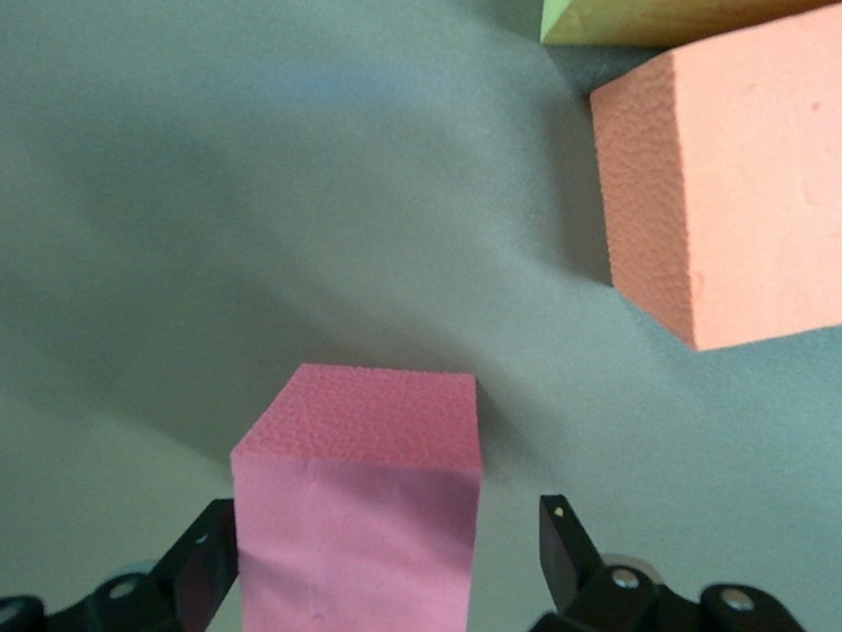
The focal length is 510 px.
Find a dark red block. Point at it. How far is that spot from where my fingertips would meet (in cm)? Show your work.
Where the fingertips would meet: at (390, 503), depth ≈ 16.4 cm
Dark red block: at (362, 507), depth ≈ 11.8 cm
Ahead = object depth - fingertip depth = 11.8 - 16.4 = -4.6 cm
Right of the fingertips ≈ -0.4 cm
Down from the fingertips ≈ -1.6 cm
Straight-line distance = √(ahead² + right² + down²) = √((-4.6)² + (-0.4)² + (-1.6)²) = 4.9 cm
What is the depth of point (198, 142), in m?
0.156
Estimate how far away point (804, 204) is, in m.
0.096
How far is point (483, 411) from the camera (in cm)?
17.5
